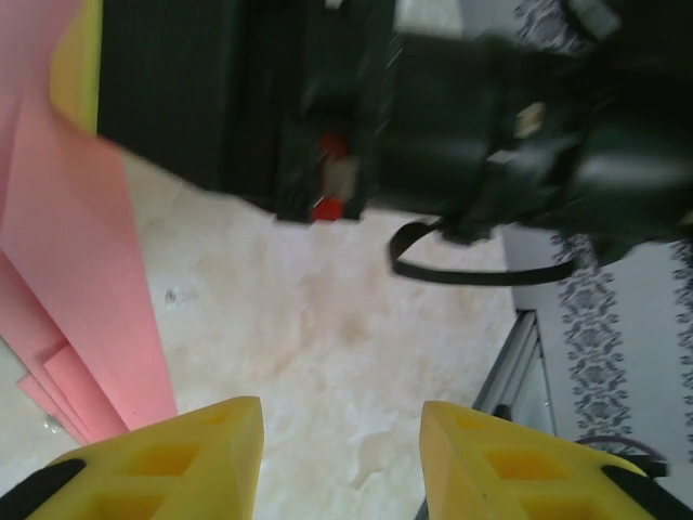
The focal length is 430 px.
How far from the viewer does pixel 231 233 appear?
0.189 metres

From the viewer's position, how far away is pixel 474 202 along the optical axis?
0.389 feet

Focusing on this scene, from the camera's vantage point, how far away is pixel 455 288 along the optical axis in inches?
15.46

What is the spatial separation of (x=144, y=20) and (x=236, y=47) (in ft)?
0.069

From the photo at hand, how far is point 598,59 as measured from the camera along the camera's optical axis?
105mm

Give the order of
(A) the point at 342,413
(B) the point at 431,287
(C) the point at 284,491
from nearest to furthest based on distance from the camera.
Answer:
(C) the point at 284,491 < (A) the point at 342,413 < (B) the point at 431,287

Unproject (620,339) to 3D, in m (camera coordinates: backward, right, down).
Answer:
(-0.594, 0.396, 0.107)

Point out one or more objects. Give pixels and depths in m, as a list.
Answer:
- paper (92, 282): 0.140 m

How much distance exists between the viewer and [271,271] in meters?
0.207

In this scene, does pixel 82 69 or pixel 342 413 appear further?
pixel 342 413

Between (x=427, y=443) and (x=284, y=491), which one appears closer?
(x=427, y=443)

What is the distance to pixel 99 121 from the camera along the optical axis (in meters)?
0.099

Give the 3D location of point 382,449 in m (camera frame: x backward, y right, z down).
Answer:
(-0.272, 0.028, 0.119)

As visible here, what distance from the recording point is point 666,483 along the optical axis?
629 millimetres

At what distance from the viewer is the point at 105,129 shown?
10.0 cm

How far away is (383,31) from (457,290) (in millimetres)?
332

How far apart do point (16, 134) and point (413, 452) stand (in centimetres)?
29.0

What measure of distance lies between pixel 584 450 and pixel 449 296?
318mm
